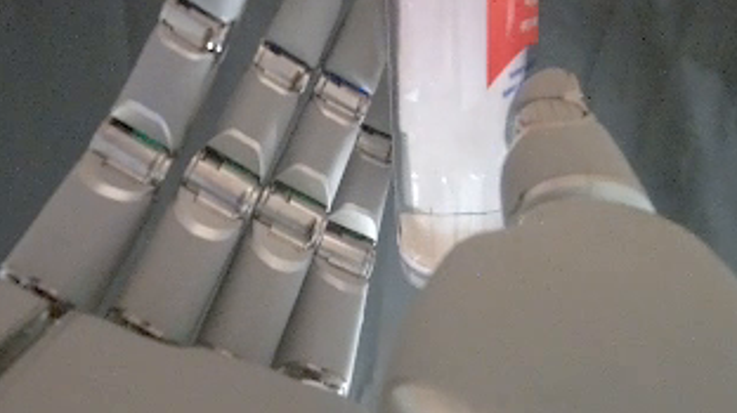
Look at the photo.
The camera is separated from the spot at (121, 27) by 499 mm.
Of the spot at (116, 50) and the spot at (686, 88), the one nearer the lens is the spot at (116, 50).
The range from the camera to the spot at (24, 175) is 543 mm.
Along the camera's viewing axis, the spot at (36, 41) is 489 mm out.
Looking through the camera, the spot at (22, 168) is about 539 mm away.
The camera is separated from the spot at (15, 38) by 484 mm.
